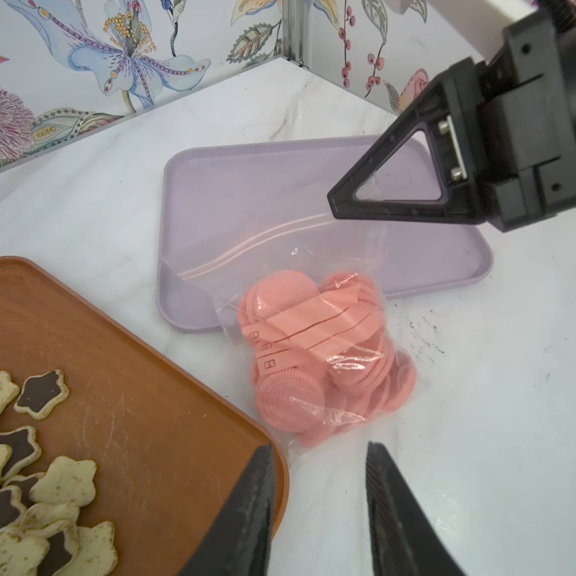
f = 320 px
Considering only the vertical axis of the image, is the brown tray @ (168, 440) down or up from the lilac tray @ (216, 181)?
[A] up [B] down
[B]
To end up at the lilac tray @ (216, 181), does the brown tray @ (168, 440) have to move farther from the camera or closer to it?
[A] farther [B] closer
[A]
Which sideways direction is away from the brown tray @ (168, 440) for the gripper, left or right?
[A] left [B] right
[B]
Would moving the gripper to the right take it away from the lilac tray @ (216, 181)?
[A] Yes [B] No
[A]
